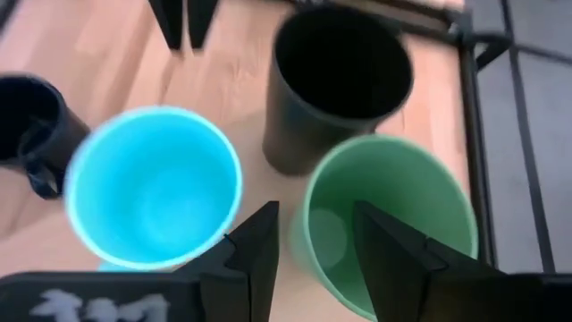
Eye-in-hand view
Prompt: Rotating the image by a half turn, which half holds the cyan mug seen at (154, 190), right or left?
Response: right

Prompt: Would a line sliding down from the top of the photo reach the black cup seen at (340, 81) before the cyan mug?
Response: yes

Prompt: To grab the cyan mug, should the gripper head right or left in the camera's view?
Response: left

